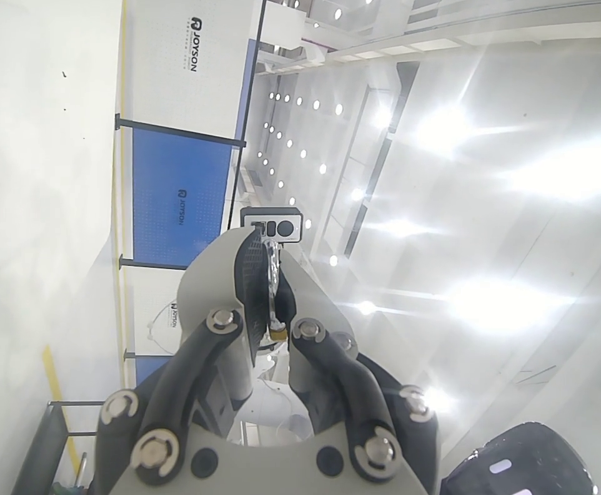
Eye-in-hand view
**Question:** Pick the farther one: point (586, 225) or point (430, 61).
**Answer:** point (430, 61)

**Question:** Checking: how far is point (347, 88) from point (385, 167) (cm)?
**Answer:** 196

**Question:** In three-dimensional space, how far apart are point (192, 223) and point (403, 246) (cm)?
**Answer:** 343

**Question:** For this image, determine the depth of point (347, 88). Answer in cm.
**Answer:** 601

**Question:** the depth at point (192, 223) (cm)?
**Answer:** 299

